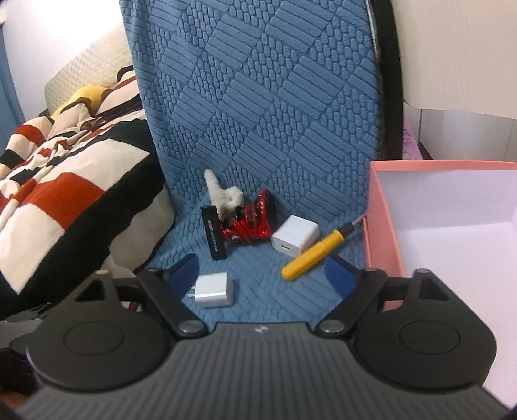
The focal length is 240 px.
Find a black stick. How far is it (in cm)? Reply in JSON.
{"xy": [214, 237], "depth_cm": 34.4}
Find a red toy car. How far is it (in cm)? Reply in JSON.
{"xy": [250, 221], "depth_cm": 34.1}
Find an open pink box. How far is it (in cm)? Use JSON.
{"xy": [381, 206], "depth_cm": 21.3}
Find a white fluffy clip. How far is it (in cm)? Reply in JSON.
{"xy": [223, 193], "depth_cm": 37.7}
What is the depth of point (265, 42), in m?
0.249
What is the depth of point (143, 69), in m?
0.307
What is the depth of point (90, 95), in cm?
91.5
